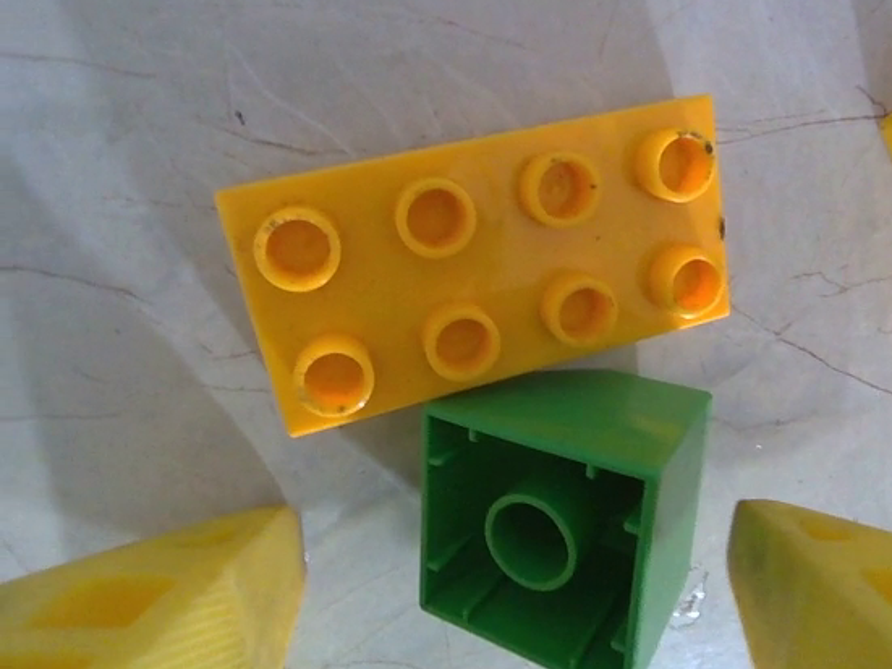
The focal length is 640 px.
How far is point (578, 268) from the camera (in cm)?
8.2
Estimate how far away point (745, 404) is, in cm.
10.9
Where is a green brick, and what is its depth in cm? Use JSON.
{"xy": [567, 528], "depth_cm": 7.7}
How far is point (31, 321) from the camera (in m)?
0.077
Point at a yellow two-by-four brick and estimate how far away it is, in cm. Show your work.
Pixel: (478, 269)
Endpoints: (249, 316), (720, 198)
Span in the image = sqrt((720 - 249)^2 + (316 - 198)^2) = 486 px
Real span: about 6.2 cm
Depth = focal length * real span / span in the image = 640 * 6.2 / 486 = 8.2 cm
